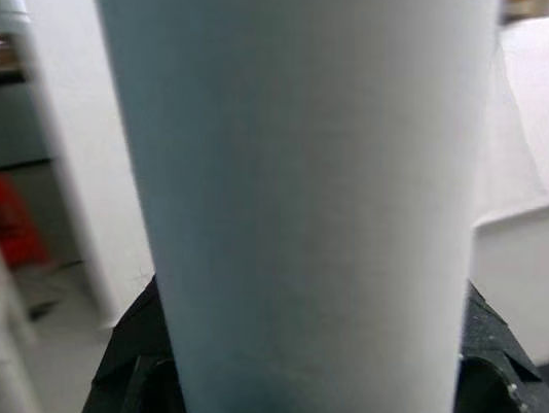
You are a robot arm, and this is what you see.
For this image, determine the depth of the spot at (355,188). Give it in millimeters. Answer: about 47 mm
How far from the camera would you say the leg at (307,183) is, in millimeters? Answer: about 47 mm
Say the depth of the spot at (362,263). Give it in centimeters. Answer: about 5.0 cm
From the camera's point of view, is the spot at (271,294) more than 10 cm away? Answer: no
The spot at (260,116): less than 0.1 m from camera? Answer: yes
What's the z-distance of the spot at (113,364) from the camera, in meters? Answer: about 0.064 m
